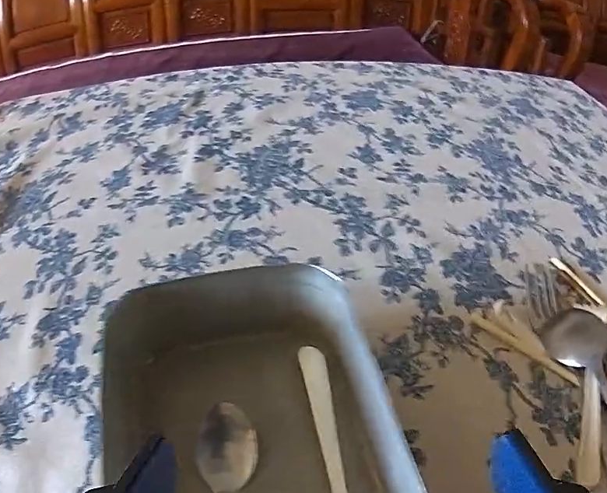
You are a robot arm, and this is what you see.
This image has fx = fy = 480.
How far is the surface at (594, 80) from me, looking through this camera?
Options: 2168 mm | 1058 mm
1058 mm
How much extra distance from the camera does the surface at (78, 10) have compared with the surface at (57, 470)?
Options: 877 mm | 1486 mm
877 mm
Say which is nearer to the lens: the surface at (331, 251) or the surface at (450, 451).
Options: the surface at (450, 451) | the surface at (331, 251)
the surface at (450, 451)
In three-dimensional space, how far apart are the surface at (450, 451) and the surface at (49, 243)?
Options: 327 mm | 229 mm | 468 mm | 160 mm
327 mm
